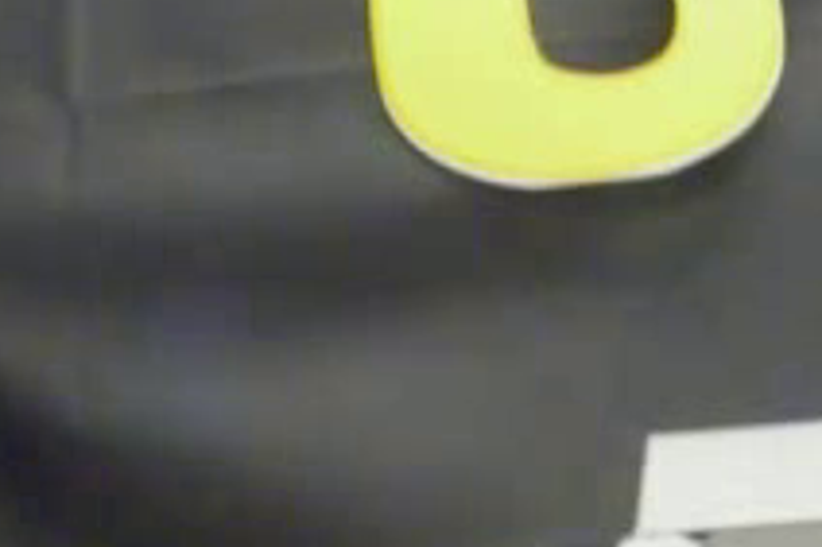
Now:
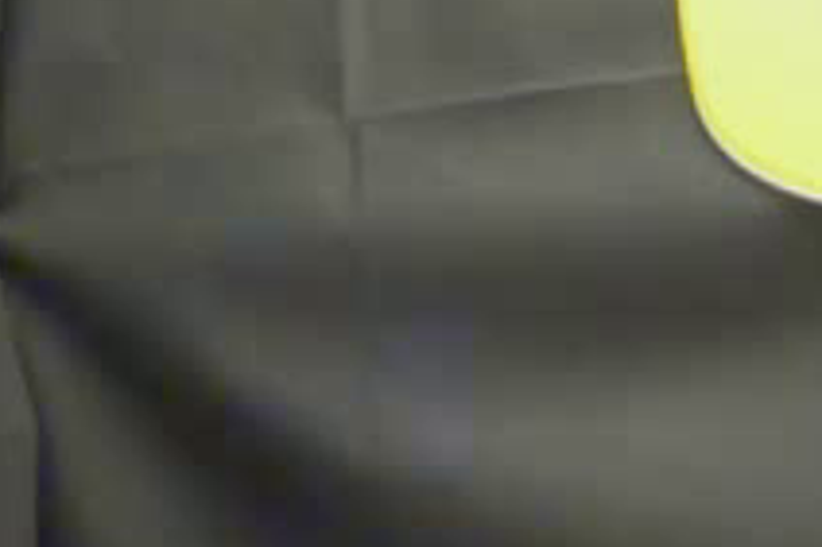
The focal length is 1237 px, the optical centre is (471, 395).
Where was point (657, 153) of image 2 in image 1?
[345, 137]
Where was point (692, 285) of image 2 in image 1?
[376, 257]
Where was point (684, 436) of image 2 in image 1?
[363, 395]
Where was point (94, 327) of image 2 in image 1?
out of view
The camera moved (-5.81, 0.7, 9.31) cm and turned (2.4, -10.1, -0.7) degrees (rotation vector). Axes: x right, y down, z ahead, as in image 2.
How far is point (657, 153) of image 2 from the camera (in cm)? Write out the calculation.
Match in image 1: (345, 137)
Lens distortion: too large to triangulate
Estimated depth: about 78.4 cm
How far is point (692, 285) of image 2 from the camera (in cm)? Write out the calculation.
Match in image 1: (376, 257)
Lens distortion: too large to triangulate
Estimated depth: about 77.7 cm
